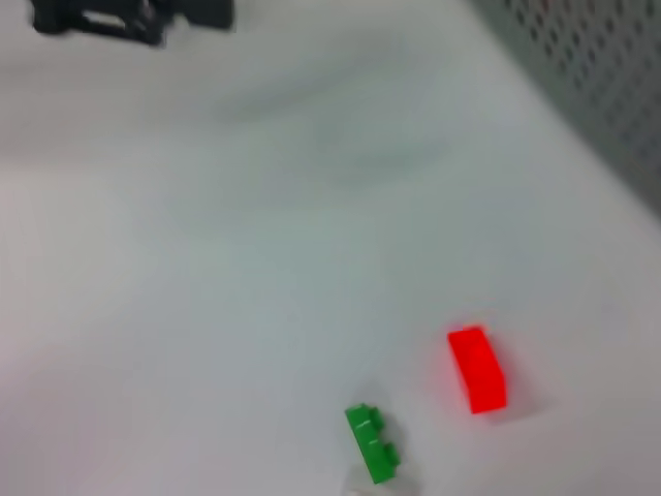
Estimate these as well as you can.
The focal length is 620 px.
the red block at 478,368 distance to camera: 26.4 centimetres.
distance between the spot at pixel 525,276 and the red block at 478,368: 4.9 centimetres.
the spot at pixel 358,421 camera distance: 26.0 centimetres.
